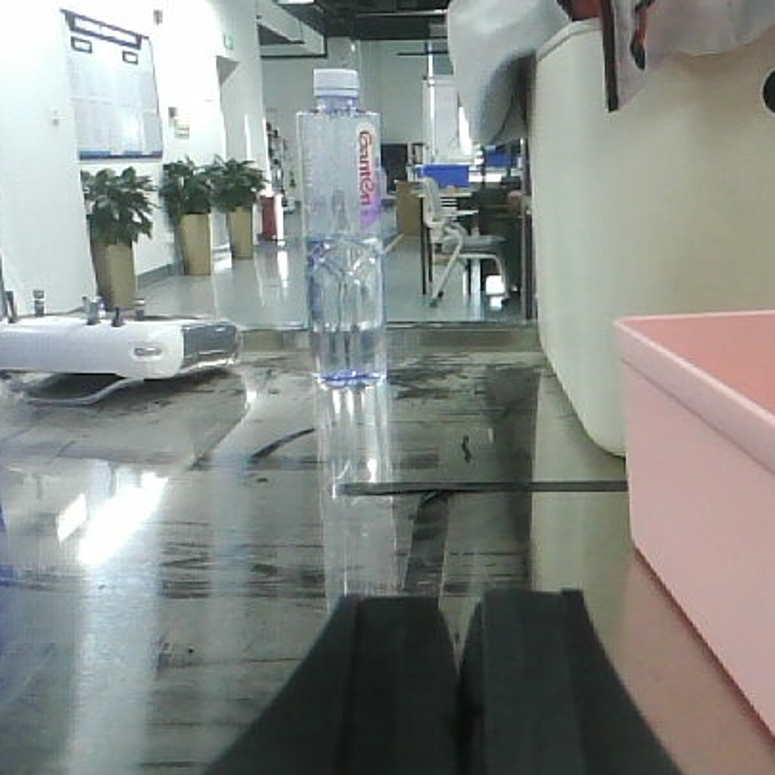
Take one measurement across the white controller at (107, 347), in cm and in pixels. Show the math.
Real size ≈ 3.8 cm
Edges: (107, 373), (108, 319)
Size in the image = √((108 - 107)² + (373 - 319)²) = 54 px
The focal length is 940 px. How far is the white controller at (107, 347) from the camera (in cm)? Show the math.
Depth = focal length × real size / size in the image = 940 × 3.8 / 54 = 66.1 cm
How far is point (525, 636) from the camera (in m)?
0.097
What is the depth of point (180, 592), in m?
0.381
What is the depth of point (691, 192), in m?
0.470
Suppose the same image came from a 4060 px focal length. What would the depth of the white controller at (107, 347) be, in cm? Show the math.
Depth = focal length × real size / size in the image = 4060 × 3.8 / 54 = 285.7 cm
